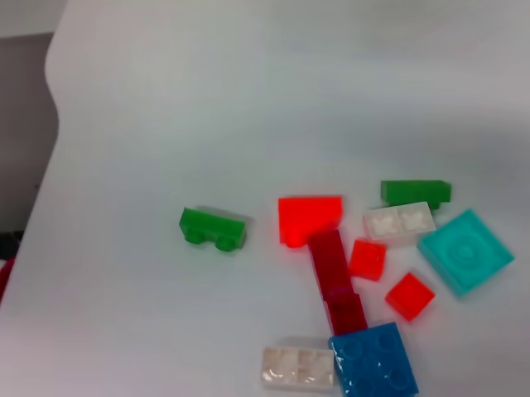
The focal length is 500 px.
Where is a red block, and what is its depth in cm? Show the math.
Position in the image: (306, 217)
Edge pixels: (279, 222), (340, 221)
Span in pixels = √((340 - 279)² + (222 - 221)²) = 61 px
Real span ≈ 3.1 cm
Distance from the camera = focal length · real span / span in pixels = 500 · 3.1 / 61 = 25.4 cm
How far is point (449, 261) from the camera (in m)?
0.246
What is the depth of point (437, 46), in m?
0.311
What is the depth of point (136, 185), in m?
0.274
